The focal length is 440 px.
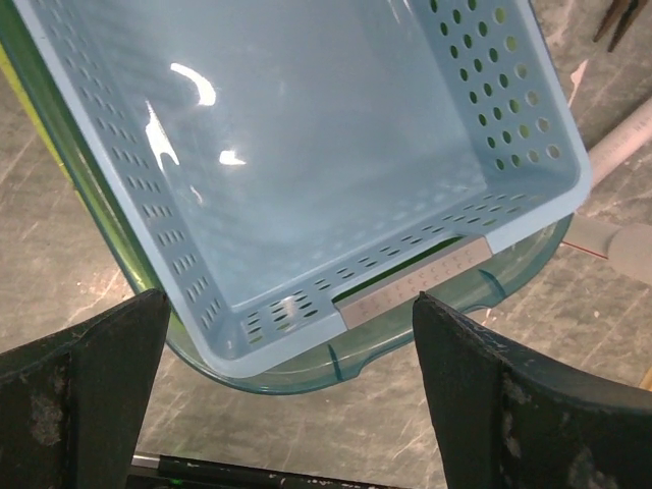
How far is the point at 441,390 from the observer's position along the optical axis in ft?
0.39

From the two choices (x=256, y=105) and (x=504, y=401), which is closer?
(x=504, y=401)

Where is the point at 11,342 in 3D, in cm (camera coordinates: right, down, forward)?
(-24.8, 7.8, 33.3)

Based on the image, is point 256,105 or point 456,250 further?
point 256,105

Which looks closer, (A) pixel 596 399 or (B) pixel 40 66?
(A) pixel 596 399

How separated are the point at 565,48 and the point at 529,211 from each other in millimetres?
235

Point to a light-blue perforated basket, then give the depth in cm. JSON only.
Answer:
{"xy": [304, 153], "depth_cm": 28.0}

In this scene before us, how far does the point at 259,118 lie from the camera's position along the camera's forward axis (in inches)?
10.78

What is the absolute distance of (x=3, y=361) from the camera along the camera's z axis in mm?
82

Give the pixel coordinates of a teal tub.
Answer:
[405,336]

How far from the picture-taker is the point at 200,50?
0.27 meters

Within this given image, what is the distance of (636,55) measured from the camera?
1.270ft

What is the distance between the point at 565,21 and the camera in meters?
0.37

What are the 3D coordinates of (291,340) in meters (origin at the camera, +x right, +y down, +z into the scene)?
(-0.016, 0.044, 0.201)

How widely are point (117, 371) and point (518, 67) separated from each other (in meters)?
0.23

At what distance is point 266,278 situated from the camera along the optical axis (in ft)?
0.91

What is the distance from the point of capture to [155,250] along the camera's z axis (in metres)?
0.19

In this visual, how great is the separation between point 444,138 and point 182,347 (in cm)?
20.7

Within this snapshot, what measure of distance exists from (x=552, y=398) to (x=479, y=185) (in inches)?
9.73
